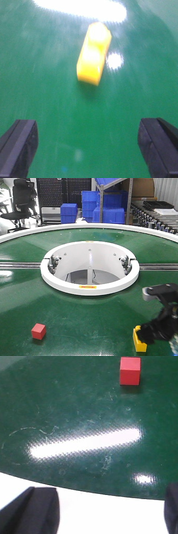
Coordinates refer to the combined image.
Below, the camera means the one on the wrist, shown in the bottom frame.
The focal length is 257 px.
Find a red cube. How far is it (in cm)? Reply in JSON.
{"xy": [130, 370], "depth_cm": 45.2}
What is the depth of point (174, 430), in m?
0.41
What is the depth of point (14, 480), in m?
0.31
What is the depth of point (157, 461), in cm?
37.3
